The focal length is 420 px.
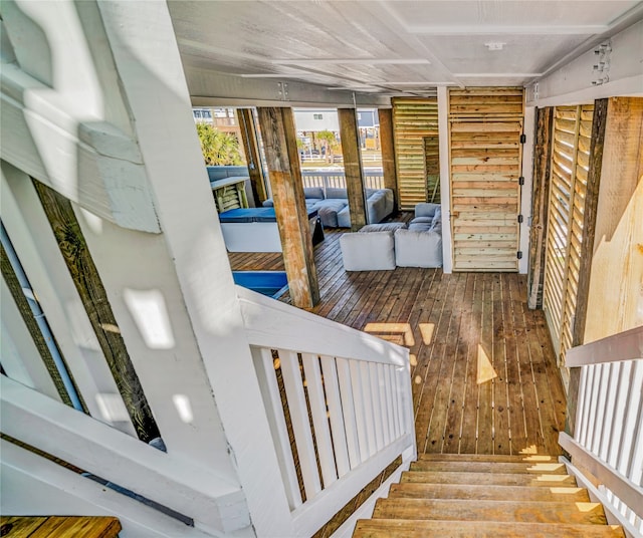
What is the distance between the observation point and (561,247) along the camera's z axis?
11.6ft

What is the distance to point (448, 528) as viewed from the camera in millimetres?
1543

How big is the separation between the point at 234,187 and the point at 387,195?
11.0 ft

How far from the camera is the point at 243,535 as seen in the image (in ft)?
2.61

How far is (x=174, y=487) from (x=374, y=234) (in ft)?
17.9

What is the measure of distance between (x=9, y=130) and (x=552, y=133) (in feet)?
14.2

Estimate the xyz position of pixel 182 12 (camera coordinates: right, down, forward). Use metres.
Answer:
(-0.34, -0.63, 1.02)

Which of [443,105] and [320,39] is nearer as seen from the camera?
[320,39]

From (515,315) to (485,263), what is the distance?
127 centimetres

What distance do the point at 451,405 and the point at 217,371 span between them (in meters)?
3.18

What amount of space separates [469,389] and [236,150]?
36.8 ft

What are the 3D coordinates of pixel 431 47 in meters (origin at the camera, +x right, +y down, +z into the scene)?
(0.44, -0.88, 1.65)

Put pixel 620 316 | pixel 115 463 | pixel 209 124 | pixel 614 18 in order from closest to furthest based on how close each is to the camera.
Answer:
pixel 115 463 → pixel 614 18 → pixel 620 316 → pixel 209 124

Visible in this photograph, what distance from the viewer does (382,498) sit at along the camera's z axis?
1967 millimetres

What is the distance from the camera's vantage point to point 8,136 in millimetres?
505

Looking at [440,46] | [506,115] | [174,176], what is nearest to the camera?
[174,176]

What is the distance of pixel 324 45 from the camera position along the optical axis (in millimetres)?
1540

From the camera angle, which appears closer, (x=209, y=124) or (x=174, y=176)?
(x=174, y=176)

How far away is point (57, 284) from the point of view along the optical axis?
652 millimetres

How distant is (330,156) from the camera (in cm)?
2042

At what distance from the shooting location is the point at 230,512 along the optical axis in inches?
29.3

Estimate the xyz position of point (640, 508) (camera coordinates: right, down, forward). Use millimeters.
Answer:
(994, 747, 1295)
